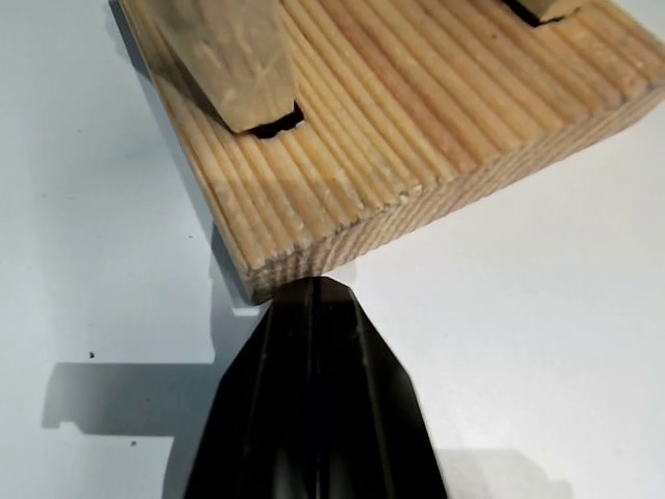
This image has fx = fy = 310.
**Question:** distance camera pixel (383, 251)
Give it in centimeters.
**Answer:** 10.3

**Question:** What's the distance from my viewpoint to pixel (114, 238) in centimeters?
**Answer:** 10.3

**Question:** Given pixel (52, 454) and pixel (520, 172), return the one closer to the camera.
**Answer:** pixel (52, 454)

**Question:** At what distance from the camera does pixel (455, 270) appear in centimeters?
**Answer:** 10.4

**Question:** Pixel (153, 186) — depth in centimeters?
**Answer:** 11.0

